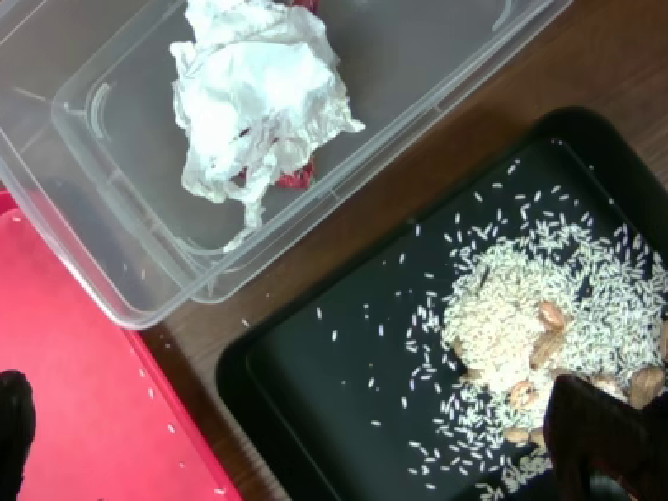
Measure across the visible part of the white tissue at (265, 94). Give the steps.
Real size ≈ 9.9 cm
Edge pixels: (180, 126), (335, 68)
Apparent size = √((335 - 180)² + (126 - 68)²) = 165 px
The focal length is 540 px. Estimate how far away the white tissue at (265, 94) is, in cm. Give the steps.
Distance from the camera = focal length · real size / apparent size = 540 · 9.9 / 165 = 32.4 cm
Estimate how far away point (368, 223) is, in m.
0.349
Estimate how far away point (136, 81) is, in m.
0.373
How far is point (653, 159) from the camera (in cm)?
32.4
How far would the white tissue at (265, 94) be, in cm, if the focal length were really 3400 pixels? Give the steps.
Distance from the camera = focal length · real size / apparent size = 3400 · 9.9 / 165 = 204.0 cm
